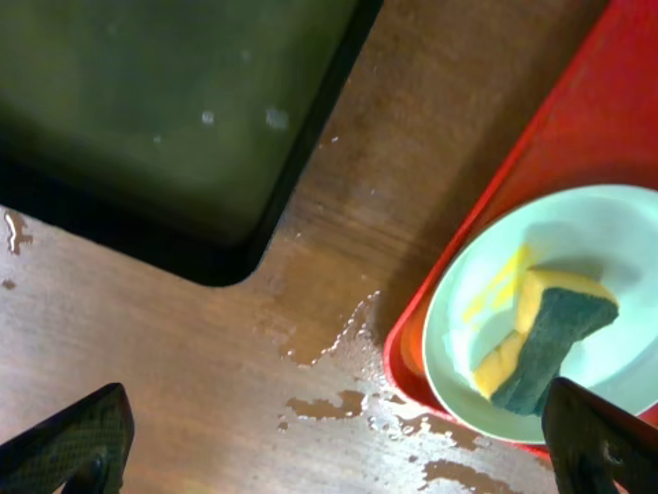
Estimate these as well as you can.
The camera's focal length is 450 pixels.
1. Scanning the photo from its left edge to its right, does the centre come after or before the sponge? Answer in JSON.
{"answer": "before"}
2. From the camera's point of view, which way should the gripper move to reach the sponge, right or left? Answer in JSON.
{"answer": "right"}
